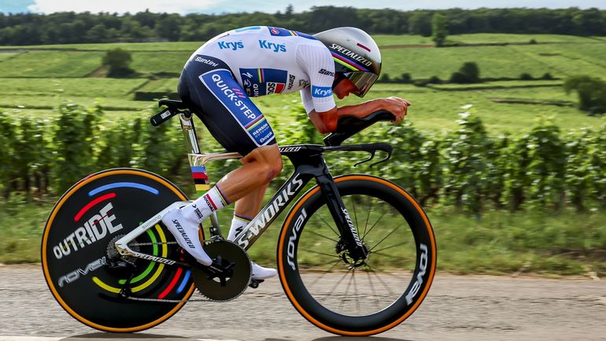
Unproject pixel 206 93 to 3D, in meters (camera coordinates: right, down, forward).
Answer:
(-0.50, -0.40, 7.86)

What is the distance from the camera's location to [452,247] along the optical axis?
11883mm

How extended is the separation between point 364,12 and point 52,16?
806cm

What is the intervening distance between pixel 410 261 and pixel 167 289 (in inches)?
59.9

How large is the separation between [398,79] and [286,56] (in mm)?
24754

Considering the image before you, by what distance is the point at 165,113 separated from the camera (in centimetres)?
806

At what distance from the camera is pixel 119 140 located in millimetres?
15211

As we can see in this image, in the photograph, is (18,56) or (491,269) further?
(18,56)

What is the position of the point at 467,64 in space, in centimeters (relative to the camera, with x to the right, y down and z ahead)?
(384, -247, 3553)

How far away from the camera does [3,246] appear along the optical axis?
11883mm

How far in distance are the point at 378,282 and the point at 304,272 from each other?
668mm

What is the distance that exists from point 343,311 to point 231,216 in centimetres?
478

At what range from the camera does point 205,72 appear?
7.90 metres

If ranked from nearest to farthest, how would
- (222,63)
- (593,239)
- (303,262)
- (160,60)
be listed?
(222,63), (303,262), (593,239), (160,60)

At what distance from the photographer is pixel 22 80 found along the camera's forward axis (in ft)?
106

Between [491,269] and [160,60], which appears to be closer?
[491,269]

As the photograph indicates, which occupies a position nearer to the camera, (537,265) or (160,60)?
(537,265)

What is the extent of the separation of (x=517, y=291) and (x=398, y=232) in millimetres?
1509

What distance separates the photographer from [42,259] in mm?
8141

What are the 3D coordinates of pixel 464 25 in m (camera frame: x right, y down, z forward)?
(4.19, -3.75, 39.53)

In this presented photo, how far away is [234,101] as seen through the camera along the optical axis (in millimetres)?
7789

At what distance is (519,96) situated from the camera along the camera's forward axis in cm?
3234

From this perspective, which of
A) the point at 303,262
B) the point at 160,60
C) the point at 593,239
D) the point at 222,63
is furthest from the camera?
the point at 160,60
